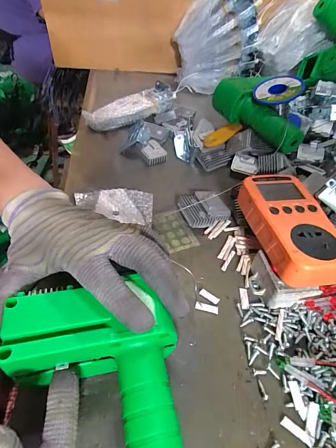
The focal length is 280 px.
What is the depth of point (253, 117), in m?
0.378
